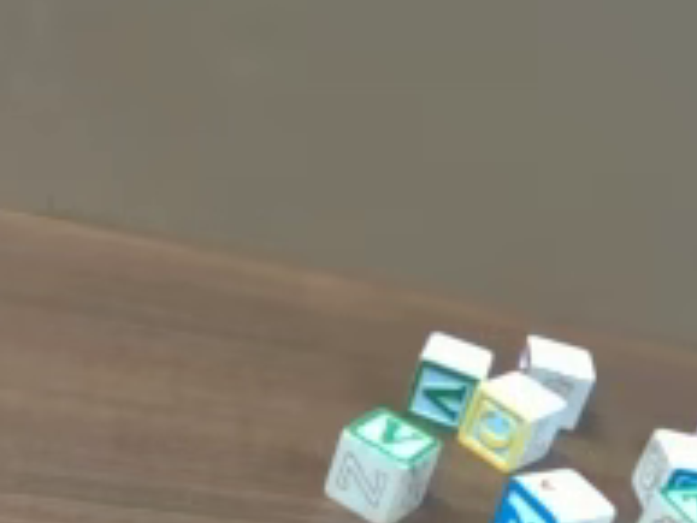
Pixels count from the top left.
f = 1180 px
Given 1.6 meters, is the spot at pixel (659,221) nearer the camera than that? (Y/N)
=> Y.
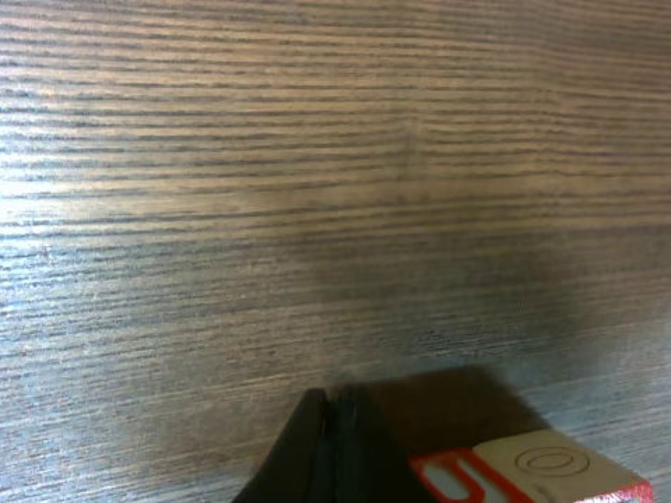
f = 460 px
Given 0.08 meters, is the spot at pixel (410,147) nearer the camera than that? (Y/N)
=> N.
